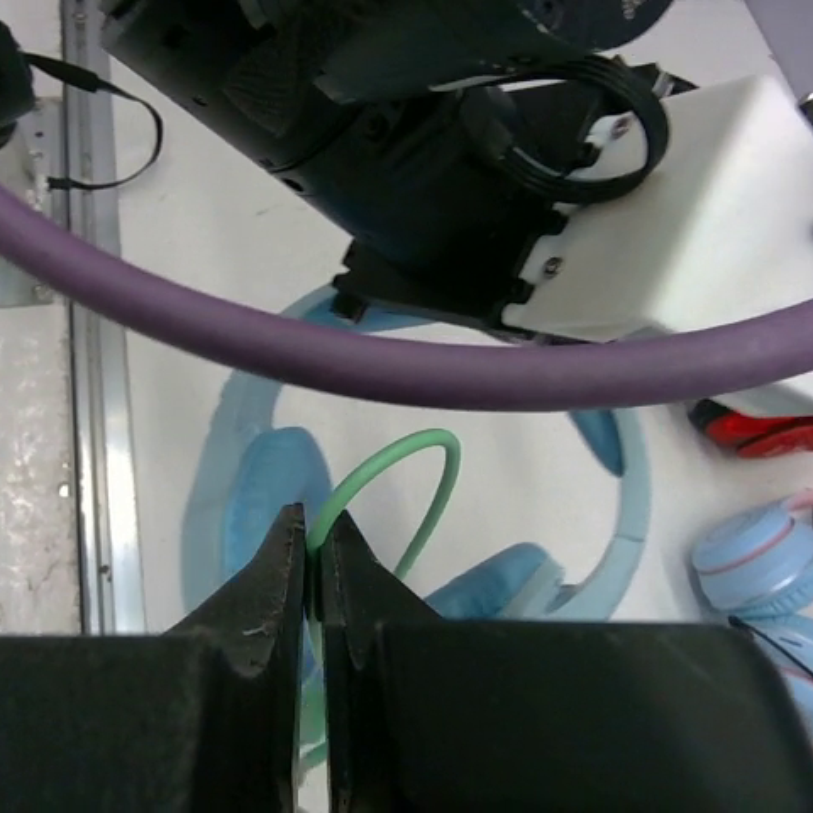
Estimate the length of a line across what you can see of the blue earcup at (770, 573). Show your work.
Physical size ≈ 6.5 cm
Edges: (741, 515), (790, 612)
Size in pixels = √((790 − 741)² + (612 − 515)²) = 109 px
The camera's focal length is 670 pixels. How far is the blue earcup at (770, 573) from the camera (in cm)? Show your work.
Depth = focal length × physical size / size in pixels = 670 × 6.5 / 109 = 40.0 cm
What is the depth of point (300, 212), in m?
0.557
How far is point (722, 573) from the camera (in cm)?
43.4
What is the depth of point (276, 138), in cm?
15.2
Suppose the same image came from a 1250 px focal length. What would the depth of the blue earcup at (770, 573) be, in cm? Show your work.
Depth = focal length × physical size / size in pixels = 1250 × 6.5 / 109 = 74.5 cm
